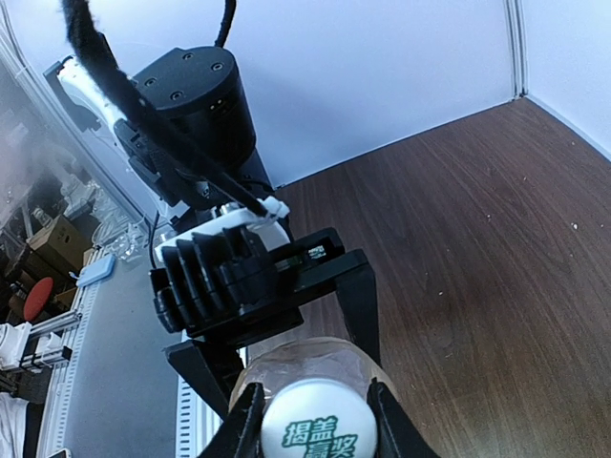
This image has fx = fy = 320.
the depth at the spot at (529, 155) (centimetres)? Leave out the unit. 48.7
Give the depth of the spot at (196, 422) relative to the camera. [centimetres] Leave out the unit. 39.0
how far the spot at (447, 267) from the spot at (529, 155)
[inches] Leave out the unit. 11.4
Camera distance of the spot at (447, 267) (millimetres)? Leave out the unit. 419
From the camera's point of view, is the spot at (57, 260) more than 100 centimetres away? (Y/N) Y
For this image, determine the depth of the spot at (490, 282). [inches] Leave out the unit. 14.8
